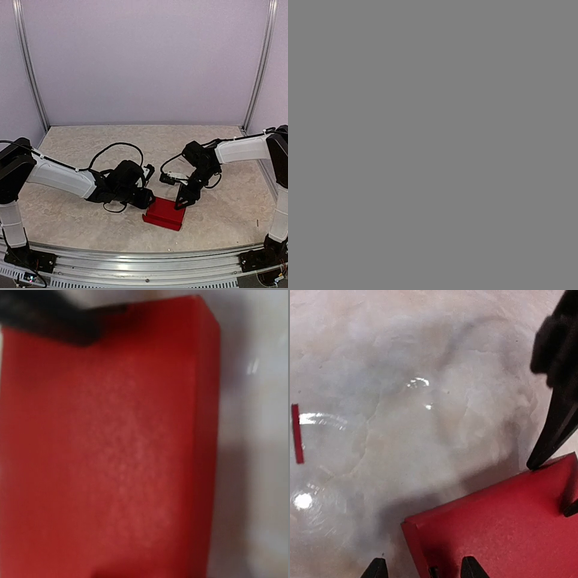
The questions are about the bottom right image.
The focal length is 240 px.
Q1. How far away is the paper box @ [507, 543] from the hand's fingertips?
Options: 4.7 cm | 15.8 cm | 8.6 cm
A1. 4.7 cm

